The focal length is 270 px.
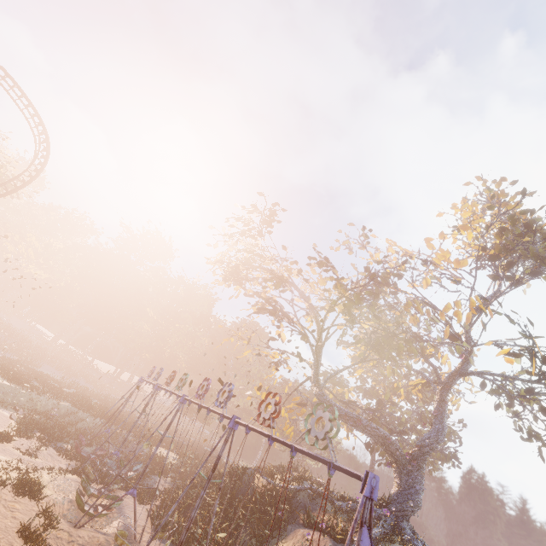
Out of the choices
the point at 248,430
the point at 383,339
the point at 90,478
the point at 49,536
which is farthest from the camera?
the point at 383,339

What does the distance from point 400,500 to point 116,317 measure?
6757 cm

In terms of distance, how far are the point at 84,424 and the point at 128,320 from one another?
46.4 m

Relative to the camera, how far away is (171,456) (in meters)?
28.6

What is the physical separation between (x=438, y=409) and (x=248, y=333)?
1957 inches

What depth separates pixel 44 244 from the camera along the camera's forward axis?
5766 centimetres

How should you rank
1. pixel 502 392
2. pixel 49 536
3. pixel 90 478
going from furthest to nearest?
pixel 502 392 → pixel 90 478 → pixel 49 536

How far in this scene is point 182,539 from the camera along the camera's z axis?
8.56m

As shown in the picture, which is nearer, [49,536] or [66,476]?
[49,536]

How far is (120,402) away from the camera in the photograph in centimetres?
4719

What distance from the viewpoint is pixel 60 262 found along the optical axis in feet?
226

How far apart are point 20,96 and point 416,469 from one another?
48087mm

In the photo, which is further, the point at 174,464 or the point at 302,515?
the point at 174,464

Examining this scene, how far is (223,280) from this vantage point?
31062 mm

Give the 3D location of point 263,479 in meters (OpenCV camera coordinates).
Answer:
(-0.62, 13.11, 17.38)

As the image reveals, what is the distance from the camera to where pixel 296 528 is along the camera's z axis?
48.0 ft

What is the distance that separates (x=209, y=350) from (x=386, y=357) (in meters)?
55.3

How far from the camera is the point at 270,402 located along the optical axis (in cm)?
944

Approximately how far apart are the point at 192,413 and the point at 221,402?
1562 inches

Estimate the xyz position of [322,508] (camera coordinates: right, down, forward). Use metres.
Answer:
(3.09, 14.56, 16.91)

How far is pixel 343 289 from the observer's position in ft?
60.0

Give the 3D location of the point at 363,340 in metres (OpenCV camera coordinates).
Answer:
(7.67, 5.73, 23.05)

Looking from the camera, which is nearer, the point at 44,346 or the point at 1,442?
the point at 1,442
